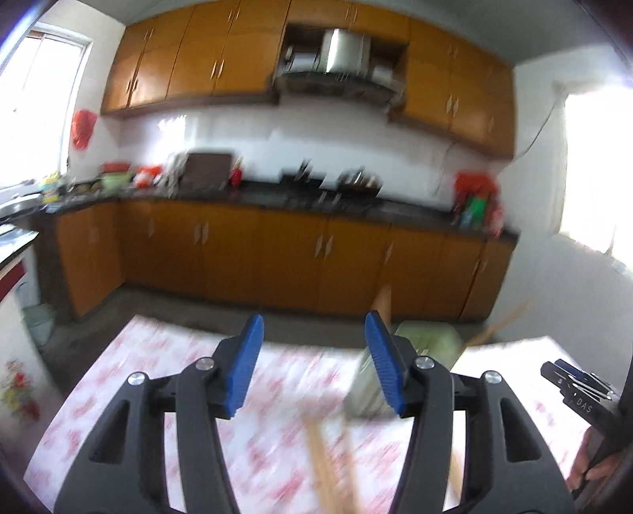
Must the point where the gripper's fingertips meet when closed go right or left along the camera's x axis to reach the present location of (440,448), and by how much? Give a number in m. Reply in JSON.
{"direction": "right", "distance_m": 0.033}

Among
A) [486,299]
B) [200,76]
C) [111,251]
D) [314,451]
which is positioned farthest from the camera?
[486,299]

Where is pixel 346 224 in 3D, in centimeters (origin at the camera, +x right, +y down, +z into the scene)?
(18.0, -19.5, 139.0)

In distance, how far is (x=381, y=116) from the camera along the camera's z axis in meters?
1.680

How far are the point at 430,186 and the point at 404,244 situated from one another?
0.809 meters

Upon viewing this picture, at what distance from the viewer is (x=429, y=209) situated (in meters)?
1.913

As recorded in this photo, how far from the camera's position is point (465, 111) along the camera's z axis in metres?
1.316

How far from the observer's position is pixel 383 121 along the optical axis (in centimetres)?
169.0

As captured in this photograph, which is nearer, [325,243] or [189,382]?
[189,382]

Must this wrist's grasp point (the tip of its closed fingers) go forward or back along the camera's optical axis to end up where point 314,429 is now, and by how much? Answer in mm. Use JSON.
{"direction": "forward", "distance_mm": 153}

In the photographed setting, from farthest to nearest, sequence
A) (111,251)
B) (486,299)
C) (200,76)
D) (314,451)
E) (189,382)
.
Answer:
1. (486,299)
2. (111,251)
3. (200,76)
4. (314,451)
5. (189,382)

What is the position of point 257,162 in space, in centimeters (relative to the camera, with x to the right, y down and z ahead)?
(-45.3, -75.3, 178.1)

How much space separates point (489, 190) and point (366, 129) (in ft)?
3.849

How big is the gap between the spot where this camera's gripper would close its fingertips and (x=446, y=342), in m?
0.265

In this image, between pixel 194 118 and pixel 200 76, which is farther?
pixel 194 118

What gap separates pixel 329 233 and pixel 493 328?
5.330ft

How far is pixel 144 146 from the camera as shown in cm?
166.5

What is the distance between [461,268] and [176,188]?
216.7cm

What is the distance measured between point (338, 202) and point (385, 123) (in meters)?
0.866

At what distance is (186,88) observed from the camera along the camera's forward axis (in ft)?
4.021

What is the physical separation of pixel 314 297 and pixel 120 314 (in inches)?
52.53

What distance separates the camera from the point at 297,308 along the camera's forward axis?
157.4 cm

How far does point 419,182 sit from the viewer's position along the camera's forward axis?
1.855 meters

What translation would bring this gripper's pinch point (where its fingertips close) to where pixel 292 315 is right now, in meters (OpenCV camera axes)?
(-0.152, 0.359, 1.496)

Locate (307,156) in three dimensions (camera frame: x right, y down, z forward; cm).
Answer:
(-5.9, -78.8, 177.8)

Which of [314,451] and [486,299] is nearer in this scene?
[314,451]

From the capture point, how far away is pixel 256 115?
65.12 inches
